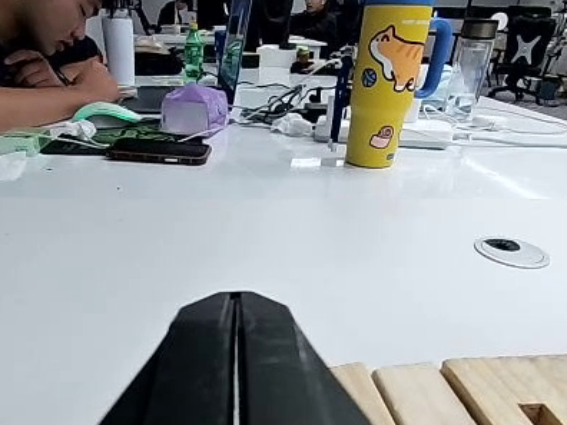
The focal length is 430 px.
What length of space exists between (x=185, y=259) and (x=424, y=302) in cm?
18.6

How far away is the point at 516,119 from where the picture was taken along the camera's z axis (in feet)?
3.315

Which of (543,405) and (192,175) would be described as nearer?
(543,405)

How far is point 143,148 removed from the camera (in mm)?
636

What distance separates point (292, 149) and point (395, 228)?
1.026 ft

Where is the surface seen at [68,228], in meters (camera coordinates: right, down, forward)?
(-0.203, 0.014, 0.390)

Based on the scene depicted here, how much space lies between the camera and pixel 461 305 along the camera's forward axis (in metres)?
0.321

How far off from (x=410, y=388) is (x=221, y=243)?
0.219 metres

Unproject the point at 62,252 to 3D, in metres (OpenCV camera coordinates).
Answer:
(-0.185, 0.033, 0.344)

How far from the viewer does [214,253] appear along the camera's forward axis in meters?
0.363

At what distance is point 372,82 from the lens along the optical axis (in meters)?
0.604

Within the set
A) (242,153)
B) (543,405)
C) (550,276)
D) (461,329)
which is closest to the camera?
(543,405)

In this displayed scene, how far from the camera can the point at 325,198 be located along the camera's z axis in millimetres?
514

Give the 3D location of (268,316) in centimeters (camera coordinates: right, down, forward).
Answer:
(-0.3, 2.0, 8.0)

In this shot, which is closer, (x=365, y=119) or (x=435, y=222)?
(x=435, y=222)

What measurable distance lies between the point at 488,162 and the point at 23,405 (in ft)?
2.237

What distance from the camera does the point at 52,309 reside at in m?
0.270

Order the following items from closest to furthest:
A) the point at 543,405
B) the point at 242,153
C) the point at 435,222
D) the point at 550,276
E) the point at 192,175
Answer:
the point at 543,405
the point at 550,276
the point at 435,222
the point at 192,175
the point at 242,153

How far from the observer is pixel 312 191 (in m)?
0.534

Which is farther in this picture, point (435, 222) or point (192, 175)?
point (192, 175)

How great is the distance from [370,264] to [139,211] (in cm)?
23.7

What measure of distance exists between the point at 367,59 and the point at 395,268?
0.334 metres

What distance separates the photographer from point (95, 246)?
35.9 cm
